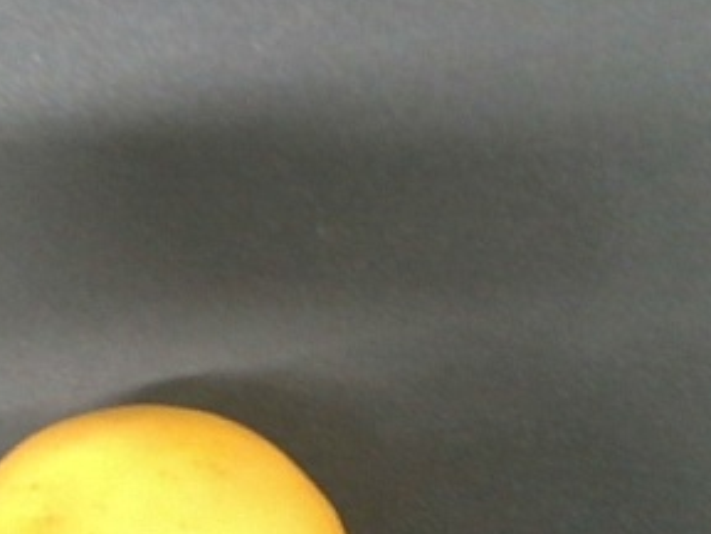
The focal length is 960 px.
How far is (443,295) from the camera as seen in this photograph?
0.439 ft

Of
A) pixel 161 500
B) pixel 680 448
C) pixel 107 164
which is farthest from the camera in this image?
pixel 680 448

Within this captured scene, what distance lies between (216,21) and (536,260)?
2.12 inches

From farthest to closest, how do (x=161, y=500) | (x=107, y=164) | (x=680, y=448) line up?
(x=680, y=448)
(x=107, y=164)
(x=161, y=500)

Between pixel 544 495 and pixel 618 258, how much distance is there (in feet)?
0.118

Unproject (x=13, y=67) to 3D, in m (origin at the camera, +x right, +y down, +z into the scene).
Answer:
(-0.043, -0.025, 0.119)

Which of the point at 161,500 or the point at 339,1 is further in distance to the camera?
the point at 339,1

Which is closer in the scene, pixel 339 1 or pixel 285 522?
pixel 285 522

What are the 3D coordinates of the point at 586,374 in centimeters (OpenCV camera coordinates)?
(3.3, 1.6, 13.9)

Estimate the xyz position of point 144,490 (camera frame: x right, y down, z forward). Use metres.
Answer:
(-0.023, 0.024, 0.102)

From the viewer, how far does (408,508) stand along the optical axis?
0.452 ft

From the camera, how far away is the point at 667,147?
0.447 feet

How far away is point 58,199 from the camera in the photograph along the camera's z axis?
123 millimetres

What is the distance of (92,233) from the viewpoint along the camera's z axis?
0.124 metres

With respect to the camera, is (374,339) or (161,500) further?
(374,339)

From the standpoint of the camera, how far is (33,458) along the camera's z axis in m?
0.107

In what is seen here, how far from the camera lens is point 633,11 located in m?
0.132

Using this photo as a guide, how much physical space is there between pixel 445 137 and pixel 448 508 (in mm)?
53

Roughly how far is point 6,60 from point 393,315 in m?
0.060

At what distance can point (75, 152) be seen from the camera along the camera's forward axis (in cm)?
12.2

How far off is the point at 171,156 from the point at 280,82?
0.017 meters

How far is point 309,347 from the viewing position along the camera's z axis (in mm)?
131
